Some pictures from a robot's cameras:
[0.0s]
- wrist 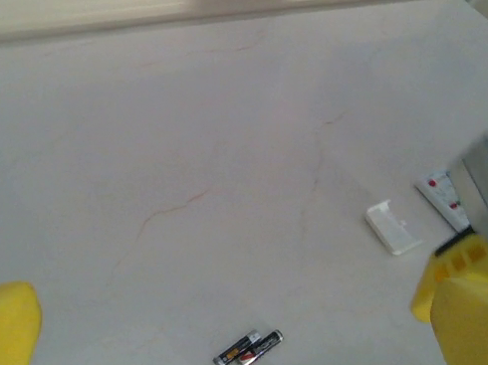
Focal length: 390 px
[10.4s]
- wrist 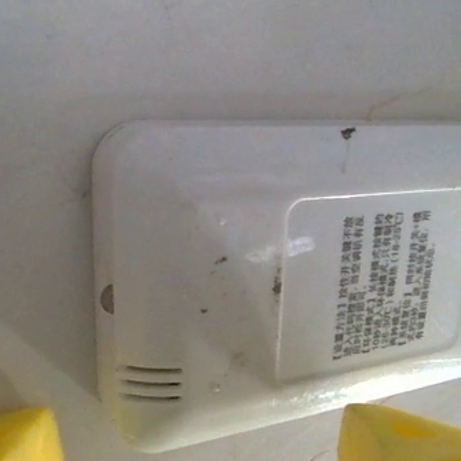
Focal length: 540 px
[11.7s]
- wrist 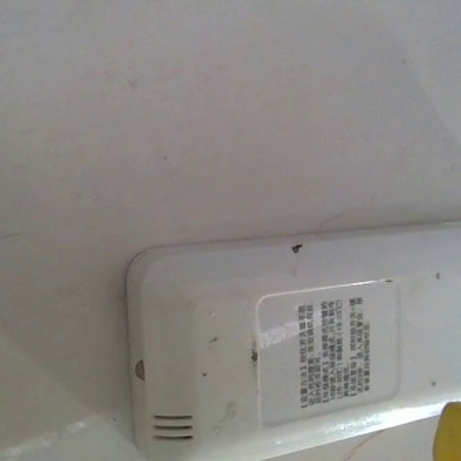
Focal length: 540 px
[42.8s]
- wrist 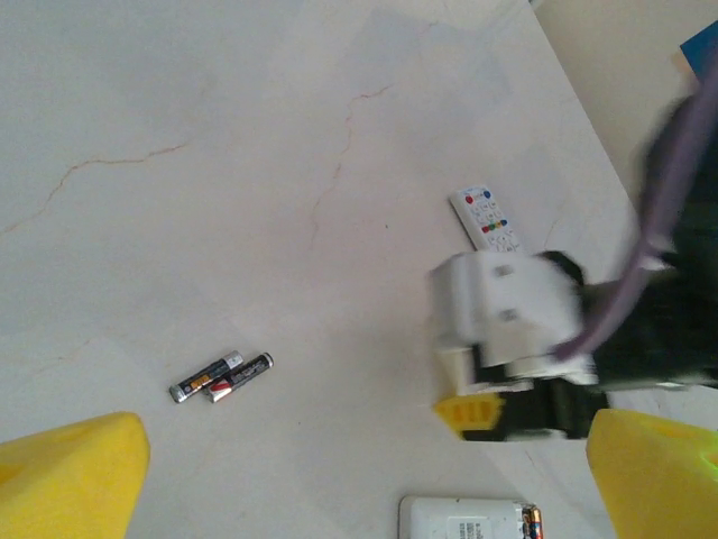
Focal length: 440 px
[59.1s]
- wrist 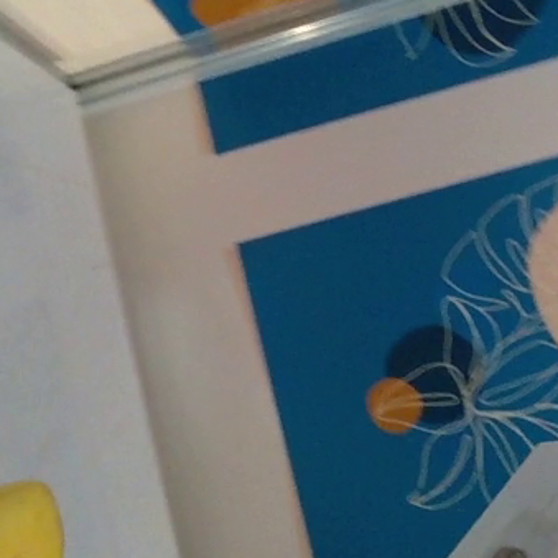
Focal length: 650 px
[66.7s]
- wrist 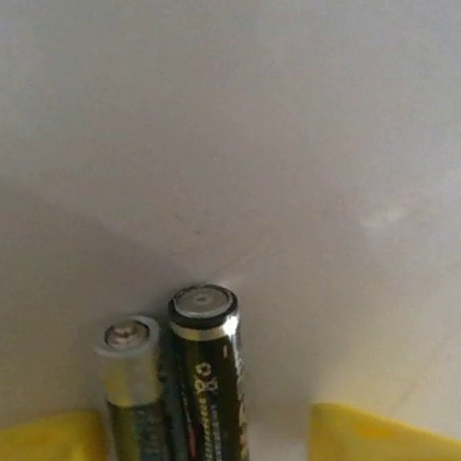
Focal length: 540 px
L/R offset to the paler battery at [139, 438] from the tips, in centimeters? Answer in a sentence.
I need to move sideways to line up with the paler battery at [139, 438], and the move is 0.9 centimeters left.
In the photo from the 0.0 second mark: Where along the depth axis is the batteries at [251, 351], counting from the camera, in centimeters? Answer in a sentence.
The batteries at [251, 351] has a depth from the camera of 31.6 centimeters.
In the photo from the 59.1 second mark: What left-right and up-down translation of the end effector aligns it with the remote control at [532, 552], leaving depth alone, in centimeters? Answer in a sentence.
Centering the claw on the remote control at [532, 552] means moving it 2.7 centimeters right and 0.2 centimeters down.
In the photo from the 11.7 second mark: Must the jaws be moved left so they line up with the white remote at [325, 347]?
Nope
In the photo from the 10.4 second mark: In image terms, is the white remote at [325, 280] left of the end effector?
Nope
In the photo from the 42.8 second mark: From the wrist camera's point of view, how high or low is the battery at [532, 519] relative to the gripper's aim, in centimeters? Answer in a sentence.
In the eye-in-hand camera, the up/down gap between the gripper's aim and the battery at [532, 519] is 23.7 centimeters down.
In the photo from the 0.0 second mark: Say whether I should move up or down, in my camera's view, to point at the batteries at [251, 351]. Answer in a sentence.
For pointing at the batteries at [251, 351], the required shift in the wrist image is down.
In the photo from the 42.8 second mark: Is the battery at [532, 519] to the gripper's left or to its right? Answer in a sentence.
With the gripper as reference, the battery at [532, 519] sits to the right.
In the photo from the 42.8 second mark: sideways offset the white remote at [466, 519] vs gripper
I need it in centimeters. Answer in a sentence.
The lateral move that lines the hand up with the white remote at [466, 519] is 6.9 centimeters right.
